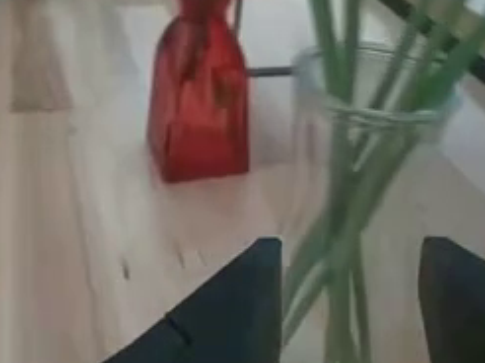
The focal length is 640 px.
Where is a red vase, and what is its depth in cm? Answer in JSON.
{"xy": [200, 105], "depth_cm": 35.3}
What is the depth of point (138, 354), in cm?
6.6
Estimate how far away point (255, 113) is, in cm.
44.1
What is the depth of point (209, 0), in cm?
33.4
